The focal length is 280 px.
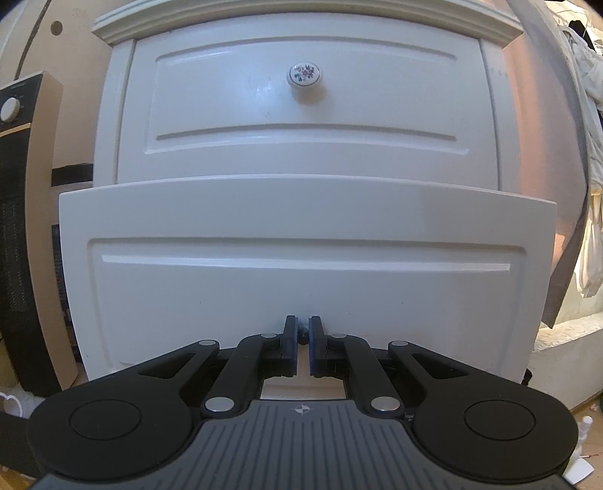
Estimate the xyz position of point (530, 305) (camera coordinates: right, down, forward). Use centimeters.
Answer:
(16.5, 3.6, 15.0)

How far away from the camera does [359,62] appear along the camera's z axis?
0.721 ft

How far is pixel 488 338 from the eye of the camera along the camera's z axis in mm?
156

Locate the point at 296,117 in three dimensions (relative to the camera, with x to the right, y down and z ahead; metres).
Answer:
(-0.005, -0.124, 0.232)

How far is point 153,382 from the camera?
0.220 ft

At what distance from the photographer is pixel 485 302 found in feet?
0.500

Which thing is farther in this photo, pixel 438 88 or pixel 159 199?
pixel 438 88

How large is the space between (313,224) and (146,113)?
233 millimetres

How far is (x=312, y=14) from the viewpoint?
21.1 cm

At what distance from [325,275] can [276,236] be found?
0.034 meters

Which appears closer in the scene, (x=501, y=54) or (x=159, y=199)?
(x=159, y=199)

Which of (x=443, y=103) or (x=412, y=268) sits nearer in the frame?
(x=412, y=268)

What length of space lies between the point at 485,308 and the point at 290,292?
126 mm

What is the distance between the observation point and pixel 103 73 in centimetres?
53.2

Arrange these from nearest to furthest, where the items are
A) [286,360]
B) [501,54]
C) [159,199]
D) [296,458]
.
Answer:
[296,458] → [286,360] → [159,199] → [501,54]

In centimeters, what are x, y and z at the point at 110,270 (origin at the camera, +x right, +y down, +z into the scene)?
(-12.9, 1.0, 15.8)

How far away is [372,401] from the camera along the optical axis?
0.061 m

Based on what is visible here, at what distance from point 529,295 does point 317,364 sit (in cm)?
16.3

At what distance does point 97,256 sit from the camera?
157mm

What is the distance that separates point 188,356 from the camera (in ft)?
0.297

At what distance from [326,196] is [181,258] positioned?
0.298ft

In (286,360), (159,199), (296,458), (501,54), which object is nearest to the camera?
(296,458)

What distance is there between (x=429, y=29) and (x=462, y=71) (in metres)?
0.060
